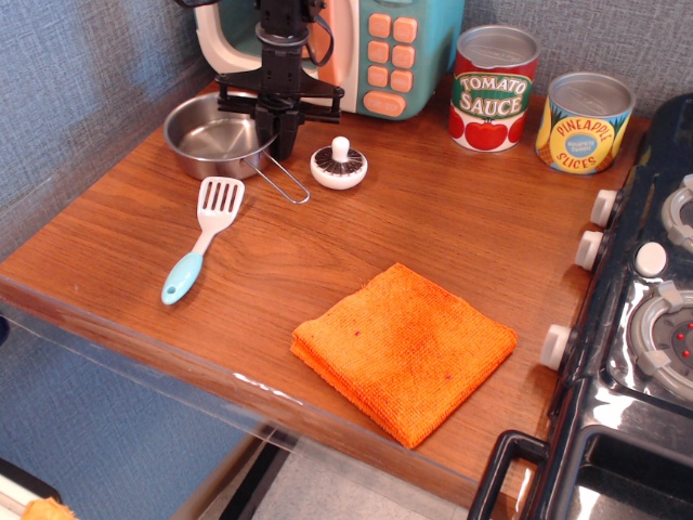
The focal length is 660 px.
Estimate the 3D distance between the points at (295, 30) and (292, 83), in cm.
4.4
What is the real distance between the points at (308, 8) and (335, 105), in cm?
8.5
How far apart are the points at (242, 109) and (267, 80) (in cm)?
4.0
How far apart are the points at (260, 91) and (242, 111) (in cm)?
2.9
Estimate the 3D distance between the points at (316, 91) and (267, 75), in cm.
4.1
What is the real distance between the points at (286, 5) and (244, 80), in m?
0.076
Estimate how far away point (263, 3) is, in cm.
47.4
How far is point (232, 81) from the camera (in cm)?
52.0
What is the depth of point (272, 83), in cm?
51.5
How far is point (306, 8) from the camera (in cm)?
48.0
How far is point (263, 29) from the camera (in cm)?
48.7
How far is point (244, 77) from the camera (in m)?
0.527
